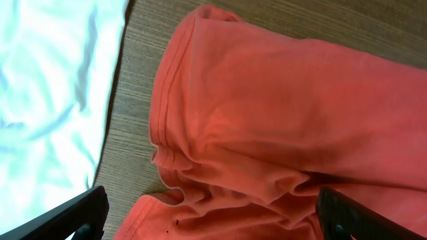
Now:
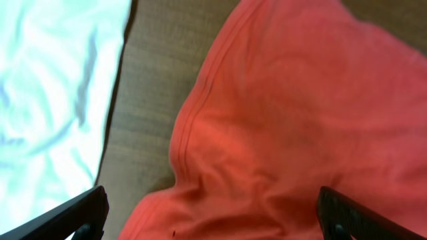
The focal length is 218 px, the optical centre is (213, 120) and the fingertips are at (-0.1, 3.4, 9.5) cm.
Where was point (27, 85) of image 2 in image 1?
[25, 68]
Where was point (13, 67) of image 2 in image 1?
[11, 49]
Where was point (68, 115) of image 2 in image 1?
[68, 99]
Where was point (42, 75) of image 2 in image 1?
[41, 57]
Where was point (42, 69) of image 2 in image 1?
[41, 51]
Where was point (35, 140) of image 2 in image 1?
[35, 124]
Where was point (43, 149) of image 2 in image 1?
[43, 134]
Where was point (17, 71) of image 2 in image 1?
[14, 53]
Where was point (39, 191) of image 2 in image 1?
[41, 177]
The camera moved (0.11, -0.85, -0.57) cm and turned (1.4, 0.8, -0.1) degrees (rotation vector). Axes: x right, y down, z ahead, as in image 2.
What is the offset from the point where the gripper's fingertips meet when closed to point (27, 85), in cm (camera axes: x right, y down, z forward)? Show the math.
Match in image 1: (25, 68)
Lens distortion: small, but the point shifts too little to triangulate reliably
Depth ≈ 16.0 cm
Right of the camera ≈ -13.9 cm
Down from the camera ≈ -2.6 cm
From the fingertips = (right, down, depth) − fingertips = (-13.9, -2.6, 16.0) − (-0.1, 3.4, 9.5) = (-13.8, -6.0, 6.5) cm
Between the fingers? no
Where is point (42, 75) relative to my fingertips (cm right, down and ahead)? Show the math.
Match in image 1: (41, 57)
Lens distortion: small
Without the rotation = (41, 57) rotated by (-1.4, -0.8, 0.1) degrees = (37, 62)
Parallax in y = 62 − 75 = -13 px
Pixels from centre = 62 − 120 = -58 px
Depth = (focal length × move down − pixels from centre × move ahead) ÷ parallax = (218 × (-0.85) − (-58) × (-0.57)) ÷ (-13) = (-185.3 − 33.06) ÷ (-13) = -218.36 ÷ (-13) = 16.8 cm
Right of the camera ≈ -13.4 cm
Down from the camera ≈ -3.5 cm
From the fingertips = (right, down, depth) − fingertips = (-13.4, -3.5, 16.8) − (-0.1, 3.4, 9.5) = (-13.3, -6.9, 7.3) cm
Between the fingers? no
